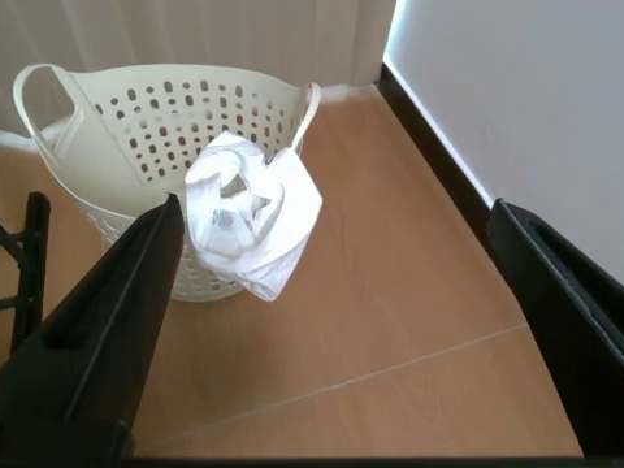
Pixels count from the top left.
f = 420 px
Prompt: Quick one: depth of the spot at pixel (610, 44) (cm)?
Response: roughly 60.7 cm

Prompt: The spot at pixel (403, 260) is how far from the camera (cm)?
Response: roughly 92.3 cm

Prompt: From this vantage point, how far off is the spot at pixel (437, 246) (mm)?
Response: roughly 952 mm

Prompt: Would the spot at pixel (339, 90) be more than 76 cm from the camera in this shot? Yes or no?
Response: yes

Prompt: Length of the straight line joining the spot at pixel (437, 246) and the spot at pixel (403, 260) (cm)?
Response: roughly 9.4 cm

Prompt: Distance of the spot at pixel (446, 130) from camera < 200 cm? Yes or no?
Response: yes

